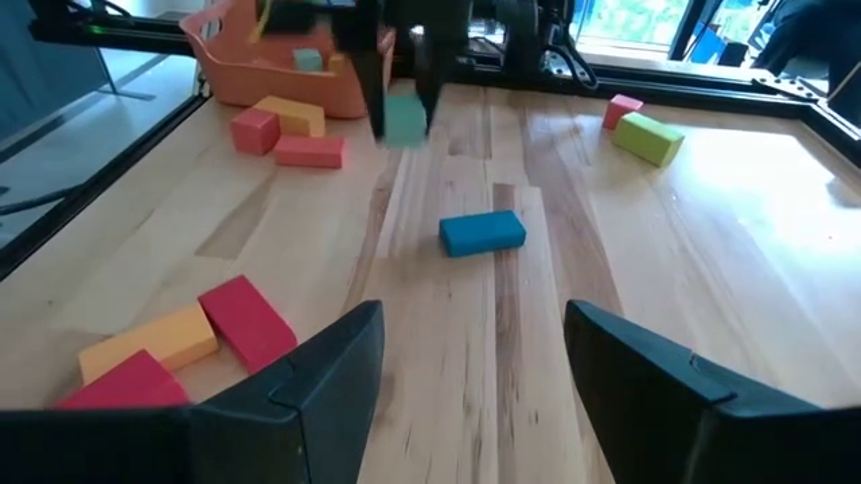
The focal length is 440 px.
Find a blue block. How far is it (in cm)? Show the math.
Position in the image: (474, 234)
Edge pixels: (442, 239), (523, 227)
Size in pixels = √((523 - 442)² + (239 - 227)²) = 82 px
Actual size ≈ 6.2 cm
Distance from the camera = focal length × actual size / size in pixels = 440 × 6.2 / 82 = 33.3 cm
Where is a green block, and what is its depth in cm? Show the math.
Position in the image: (643, 135)
Edge pixels: (618, 124), (676, 152)
Size in pixels = √((676 - 618)² + (152 - 124)²) = 64 px
Actual size ≈ 6.4 cm
Distance from the camera = focal length × actual size / size in pixels = 440 × 6.4 / 64 = 44.0 cm
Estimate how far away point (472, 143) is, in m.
0.453
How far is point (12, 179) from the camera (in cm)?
164.9
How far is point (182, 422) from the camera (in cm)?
3.6
